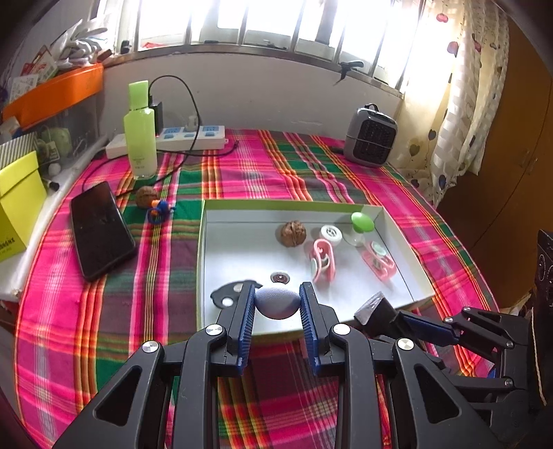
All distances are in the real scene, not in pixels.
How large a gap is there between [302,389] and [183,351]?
12.3cm

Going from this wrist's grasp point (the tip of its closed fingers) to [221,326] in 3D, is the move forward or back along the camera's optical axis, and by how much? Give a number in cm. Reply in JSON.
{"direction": "back", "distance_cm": 5.1}

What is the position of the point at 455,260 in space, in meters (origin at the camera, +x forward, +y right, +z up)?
(0.286, 0.325, -0.046)

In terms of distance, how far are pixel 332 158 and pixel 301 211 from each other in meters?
0.26

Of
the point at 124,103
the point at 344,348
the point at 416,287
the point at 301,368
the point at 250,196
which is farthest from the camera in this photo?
the point at 124,103

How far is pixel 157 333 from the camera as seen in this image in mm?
148

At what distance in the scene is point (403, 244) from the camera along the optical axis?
0.780ft

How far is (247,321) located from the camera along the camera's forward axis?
0.09m

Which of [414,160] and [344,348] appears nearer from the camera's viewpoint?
[344,348]

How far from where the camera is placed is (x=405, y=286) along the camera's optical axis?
0.749 feet

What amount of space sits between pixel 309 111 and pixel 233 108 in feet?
0.73

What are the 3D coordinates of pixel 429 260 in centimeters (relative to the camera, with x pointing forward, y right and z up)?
(27.1, 24.1, -4.1)

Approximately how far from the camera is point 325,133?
0.62 meters

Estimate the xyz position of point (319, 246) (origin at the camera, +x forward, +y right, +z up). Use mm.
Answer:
(230, 47, -12)

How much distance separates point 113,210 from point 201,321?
0.635 ft

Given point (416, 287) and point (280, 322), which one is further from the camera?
point (416, 287)

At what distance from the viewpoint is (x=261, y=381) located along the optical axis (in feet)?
0.46

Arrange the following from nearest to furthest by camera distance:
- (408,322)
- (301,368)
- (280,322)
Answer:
(408,322) < (301,368) < (280,322)

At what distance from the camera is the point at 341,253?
9.73 inches

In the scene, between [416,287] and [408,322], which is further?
[416,287]

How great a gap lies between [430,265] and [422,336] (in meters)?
0.20

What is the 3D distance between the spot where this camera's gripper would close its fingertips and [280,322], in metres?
0.06

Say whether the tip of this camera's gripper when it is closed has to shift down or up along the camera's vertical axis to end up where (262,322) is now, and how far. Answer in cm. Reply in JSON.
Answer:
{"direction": "down", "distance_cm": 4.2}

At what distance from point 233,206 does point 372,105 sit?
0.43m

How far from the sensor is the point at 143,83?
0.614ft

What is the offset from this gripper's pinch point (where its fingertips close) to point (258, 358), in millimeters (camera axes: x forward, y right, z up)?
(23, -14, -66)

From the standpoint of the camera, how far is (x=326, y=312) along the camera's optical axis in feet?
0.30
